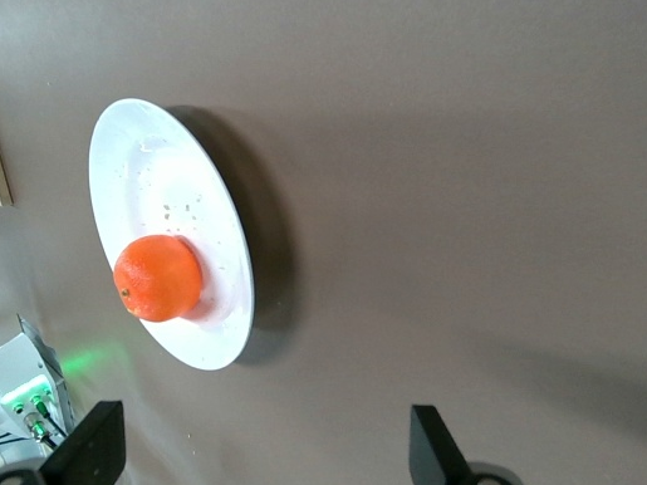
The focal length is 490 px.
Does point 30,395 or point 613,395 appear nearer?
point 613,395

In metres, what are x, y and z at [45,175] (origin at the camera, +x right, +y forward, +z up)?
(-0.349, 0.593, 0.085)

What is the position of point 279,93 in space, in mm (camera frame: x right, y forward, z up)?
(-27, 294, 91)

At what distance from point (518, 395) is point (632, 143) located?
0.133 metres

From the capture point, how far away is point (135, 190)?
16.70 inches

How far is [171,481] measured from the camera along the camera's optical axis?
24.53 inches

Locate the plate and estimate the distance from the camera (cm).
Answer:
(146, 175), 41.0 cm

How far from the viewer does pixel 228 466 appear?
1.631 feet

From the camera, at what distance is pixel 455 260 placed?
0.251m

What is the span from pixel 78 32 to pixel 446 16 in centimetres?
36.4

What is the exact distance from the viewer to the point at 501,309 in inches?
9.52

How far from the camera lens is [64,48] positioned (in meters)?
0.459

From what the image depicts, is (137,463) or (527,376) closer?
(527,376)

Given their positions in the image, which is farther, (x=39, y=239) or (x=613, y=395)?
(x=39, y=239)

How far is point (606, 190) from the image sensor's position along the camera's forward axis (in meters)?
0.196

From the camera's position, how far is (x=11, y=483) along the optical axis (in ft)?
0.333

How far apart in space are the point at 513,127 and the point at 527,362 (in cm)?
11.4

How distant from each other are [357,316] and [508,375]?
0.312 ft
